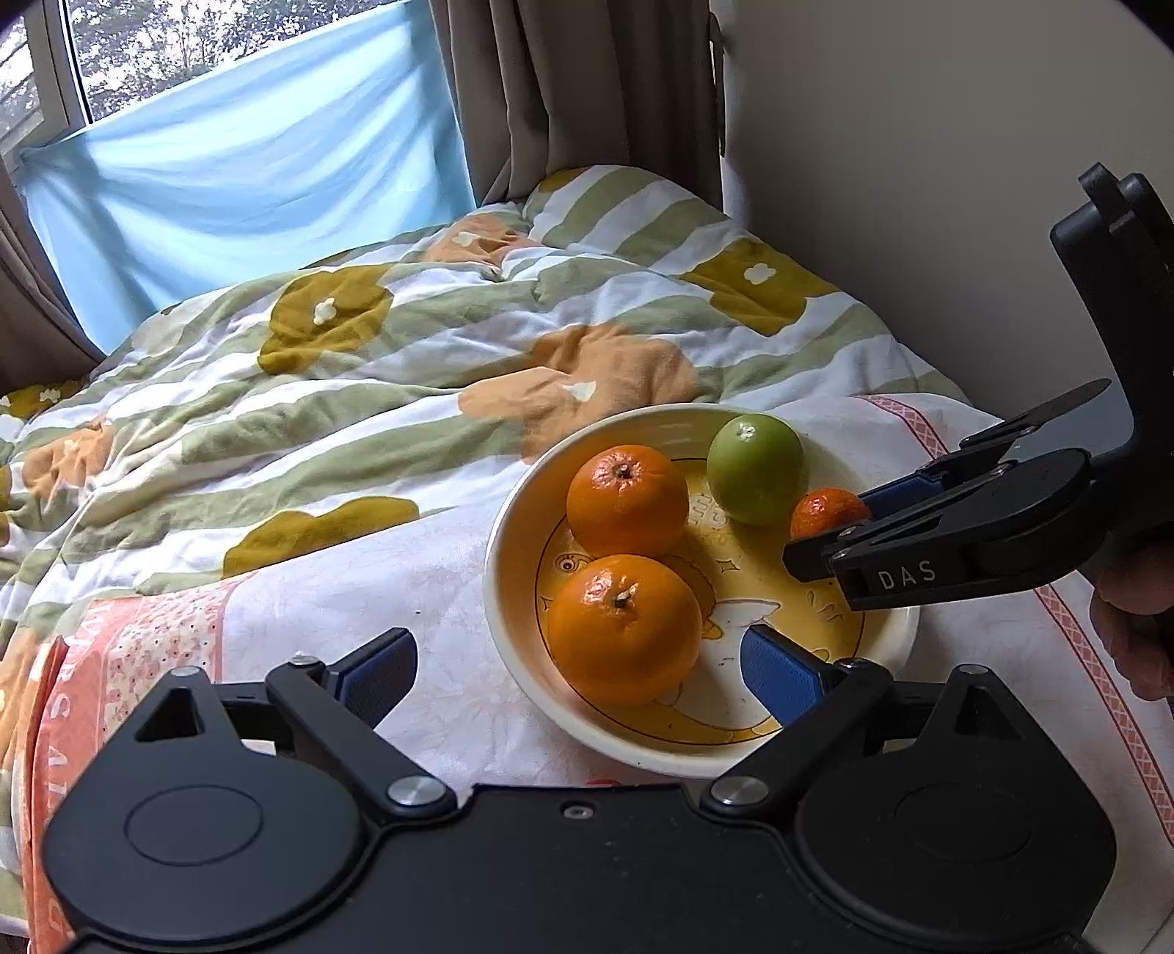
<question>Tell me if the large round orange seen at <625, 621> is wider than 1.5 inches. Yes or no?</question>
<answer>yes</answer>
<question>So how far away from us is the large round orange seen at <625, 621> in this picture (inches)?</question>
<answer>7.8 inches</answer>
<question>What's the camera depth reading for the bowl (inches)?</question>
<answer>8.5 inches</answer>
